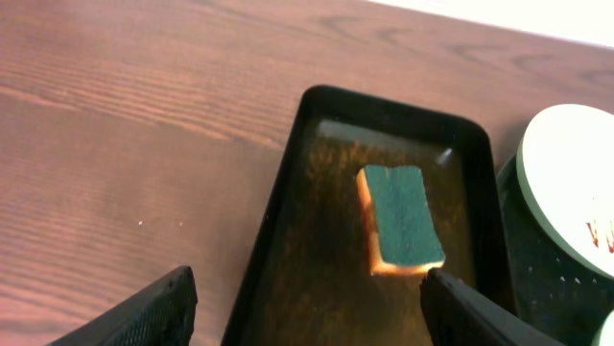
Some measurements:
sideways move needed to align with the rectangular black tray at (314,302)? Reply in plain English. Answer: Relative to the jaws, the side-to-side position of the rectangular black tray at (314,302) is 0.4 cm right.
The rectangular black tray at (314,302) relative to the end effector axis, up/down, as seen from the wrist camera? Reply in plain English. Answer: The vertical component of the rectangular black tray at (314,302)'s offset from the gripper axis, in the wrist image, is 11.6 cm down.
how far forward along the approach axis is the sponge at (406,251) relative to the finger tips
Reply in plain English. Answer: Along the tool axis, the sponge at (406,251) sits beyond the tool tip by 11.2 cm.
